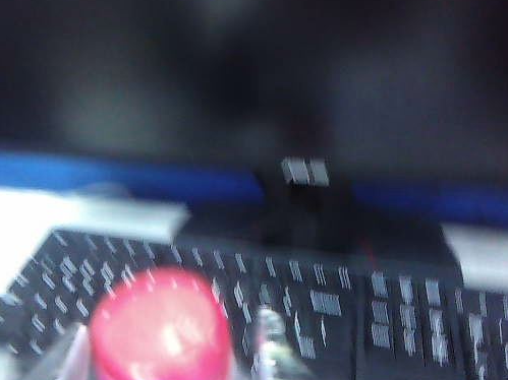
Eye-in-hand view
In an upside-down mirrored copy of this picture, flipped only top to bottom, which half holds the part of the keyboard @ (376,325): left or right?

right

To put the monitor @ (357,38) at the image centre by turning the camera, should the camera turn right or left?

right

